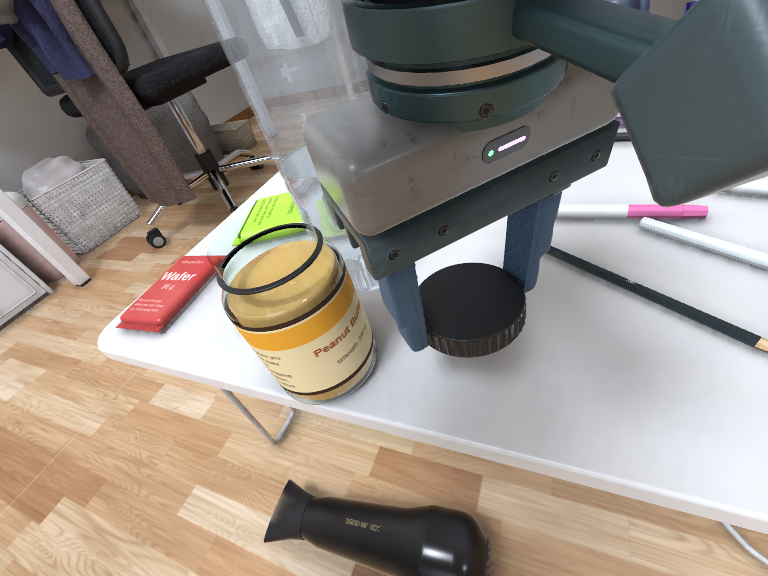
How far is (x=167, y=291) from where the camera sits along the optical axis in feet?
1.313

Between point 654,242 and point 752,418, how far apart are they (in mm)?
152

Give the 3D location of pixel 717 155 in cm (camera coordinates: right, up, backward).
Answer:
(4.5, 1.8, -4.9)

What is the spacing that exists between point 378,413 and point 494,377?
8.1 cm

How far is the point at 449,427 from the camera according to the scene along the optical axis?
22.6cm

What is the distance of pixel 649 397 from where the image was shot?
0.690 ft

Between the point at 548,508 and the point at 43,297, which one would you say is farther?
the point at 43,297

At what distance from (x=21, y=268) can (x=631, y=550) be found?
1.603 meters

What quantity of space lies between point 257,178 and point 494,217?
1.558 metres

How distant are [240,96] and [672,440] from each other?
8.807 ft

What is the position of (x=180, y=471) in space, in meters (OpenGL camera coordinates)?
(-0.335, -0.302, -0.604)

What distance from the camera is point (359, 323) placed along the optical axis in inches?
9.59

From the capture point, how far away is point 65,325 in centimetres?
103.6

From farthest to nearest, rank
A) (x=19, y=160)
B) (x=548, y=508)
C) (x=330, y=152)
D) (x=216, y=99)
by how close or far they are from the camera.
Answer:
1. (x=216, y=99)
2. (x=19, y=160)
3. (x=548, y=508)
4. (x=330, y=152)

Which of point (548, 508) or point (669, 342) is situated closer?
point (669, 342)

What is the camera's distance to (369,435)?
0.569 m

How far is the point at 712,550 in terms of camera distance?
38.2 cm

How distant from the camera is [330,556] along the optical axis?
463 mm

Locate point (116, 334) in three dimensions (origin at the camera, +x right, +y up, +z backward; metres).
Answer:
(-0.283, -0.049, -0.388)

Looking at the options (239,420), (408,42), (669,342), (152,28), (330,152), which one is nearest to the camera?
(408,42)

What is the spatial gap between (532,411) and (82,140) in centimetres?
205.6

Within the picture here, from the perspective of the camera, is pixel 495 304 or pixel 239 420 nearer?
pixel 495 304

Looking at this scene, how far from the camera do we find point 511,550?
0.423 metres
